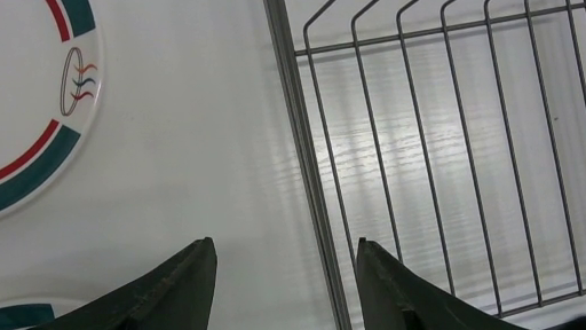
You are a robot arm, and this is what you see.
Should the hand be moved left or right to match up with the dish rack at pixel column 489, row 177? right
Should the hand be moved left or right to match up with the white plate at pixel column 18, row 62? left
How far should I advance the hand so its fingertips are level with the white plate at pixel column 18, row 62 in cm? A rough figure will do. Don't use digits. fifteen centimetres
